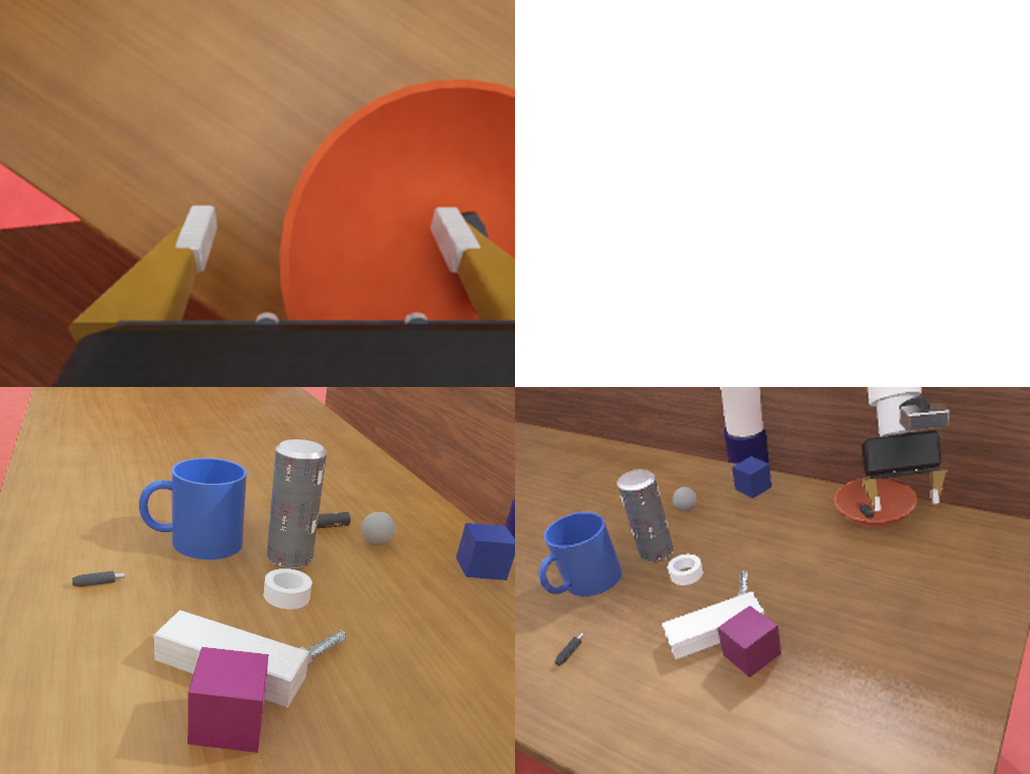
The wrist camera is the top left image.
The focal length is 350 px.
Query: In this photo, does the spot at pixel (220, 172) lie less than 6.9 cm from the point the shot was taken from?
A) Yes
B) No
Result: B
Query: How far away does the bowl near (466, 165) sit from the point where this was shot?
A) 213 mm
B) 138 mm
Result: B
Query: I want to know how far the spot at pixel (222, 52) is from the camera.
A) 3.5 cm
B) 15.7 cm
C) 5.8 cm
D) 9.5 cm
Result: B
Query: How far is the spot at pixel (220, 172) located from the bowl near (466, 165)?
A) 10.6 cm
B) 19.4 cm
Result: A
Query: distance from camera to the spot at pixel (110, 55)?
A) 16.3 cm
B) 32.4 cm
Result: A
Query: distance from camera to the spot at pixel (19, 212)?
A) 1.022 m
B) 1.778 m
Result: A
